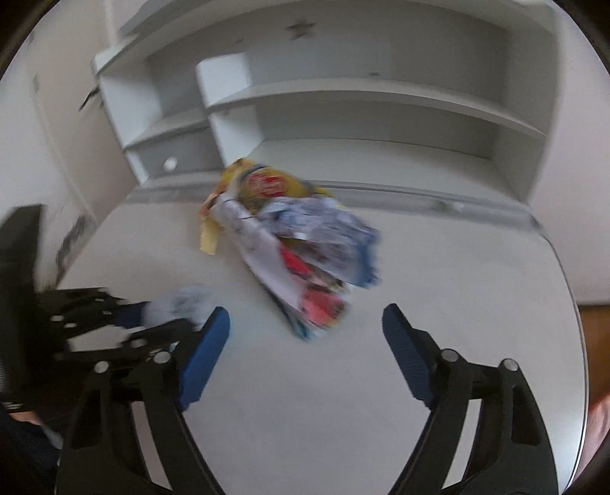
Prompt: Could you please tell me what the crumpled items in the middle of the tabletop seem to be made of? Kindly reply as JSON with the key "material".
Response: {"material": "plastic"}

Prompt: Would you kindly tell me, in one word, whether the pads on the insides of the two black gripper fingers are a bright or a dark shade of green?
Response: Blue

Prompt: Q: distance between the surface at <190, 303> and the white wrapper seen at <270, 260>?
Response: approximately 7.1 centimeters

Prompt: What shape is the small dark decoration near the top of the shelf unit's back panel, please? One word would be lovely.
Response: Star

